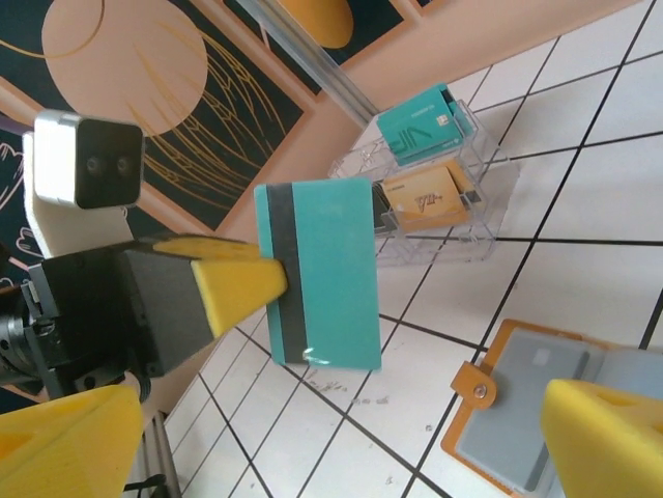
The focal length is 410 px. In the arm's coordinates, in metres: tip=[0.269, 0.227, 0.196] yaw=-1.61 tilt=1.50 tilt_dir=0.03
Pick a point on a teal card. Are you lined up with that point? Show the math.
Teal card: at (420, 125)
Spot straight below the gripper: below the picture
Offset right in the picture ~ 0.040 m
Offset up in the picture ~ 0.331 m
Picture right, in the arm's axes = (cos(yaw), sin(yaw)) = (cos(-1.61), sin(-1.61)) = (-0.039, -0.999)
Picture up, in the arm's axes = (-sin(yaw), cos(yaw)) = (0.999, -0.039)
Move = offset right * picture right + offset up * picture up = 0.040 * (-0.039, -0.999) + 0.331 * (0.999, -0.039) = (0.329, -0.053) m
Target = tip + move = (0.269, 0.227) + (0.329, -0.053) = (0.598, 0.174) m
Distance to move = sqrt(0.329**2 + (-0.053)**2) = 0.333 m
Lined up (within 0.02 m)? 0.333 >= 0.02, so no
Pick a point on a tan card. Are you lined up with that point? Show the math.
Tan card: at (425, 198)
Spot straight below the gripper: below the picture
Offset right in the picture ~ 0.001 m
Offset up in the picture ~ 0.299 m
Picture right, in the arm's axes = (cos(yaw), sin(yaw)) = (cos(-1.61), sin(-1.61)) = (-0.039, -0.999)
Picture up, in the arm's axes = (-sin(yaw), cos(yaw)) = (0.999, -0.039)
Move = offset right * picture right + offset up * picture up = 0.001 * (-0.039, -0.999) + 0.299 * (0.999, -0.039) = (0.299, -0.013) m
Target = tip + move = (0.269, 0.227) + (0.299, -0.013) = (0.568, 0.214) m
Distance to move = sqrt(0.299**2 + (-0.013)**2) = 0.299 m
Lined up (within 0.02 m)? 0.299 >= 0.02, so no
